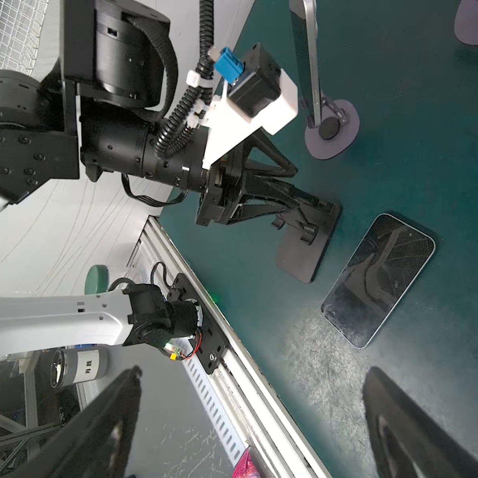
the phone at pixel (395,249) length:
14.5 cm
